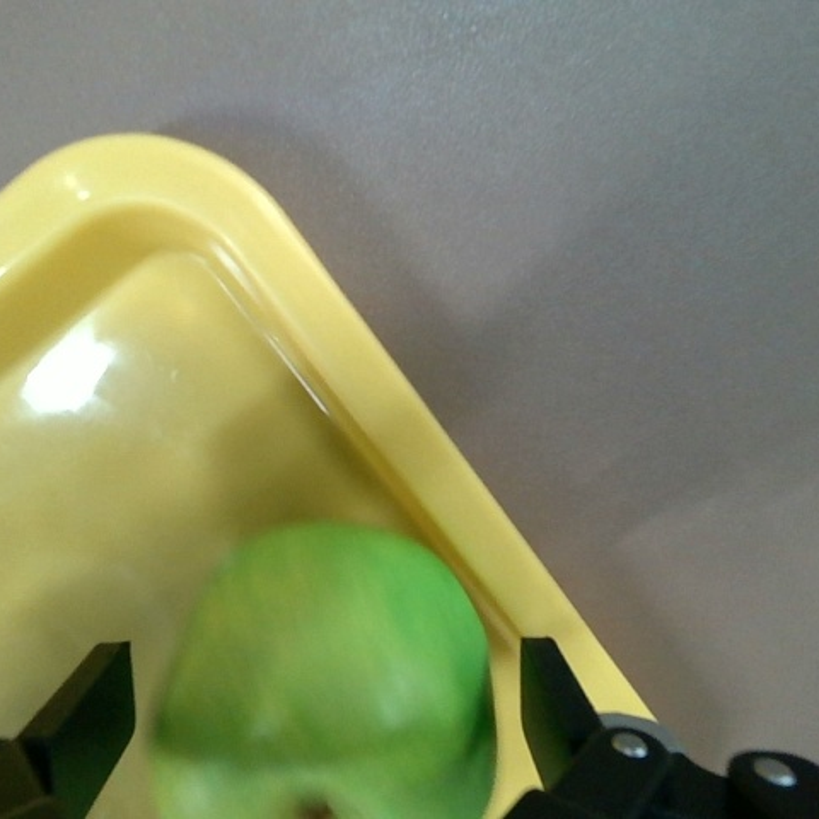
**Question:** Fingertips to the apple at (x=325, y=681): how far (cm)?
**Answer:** 3.9 centimetres

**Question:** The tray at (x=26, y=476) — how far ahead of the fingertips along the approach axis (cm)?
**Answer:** 1.6 centimetres

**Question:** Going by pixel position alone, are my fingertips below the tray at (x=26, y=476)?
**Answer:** Yes

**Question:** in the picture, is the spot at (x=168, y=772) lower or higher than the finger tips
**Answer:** Lower

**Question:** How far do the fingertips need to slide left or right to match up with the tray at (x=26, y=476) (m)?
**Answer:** Left by 0.080 metres

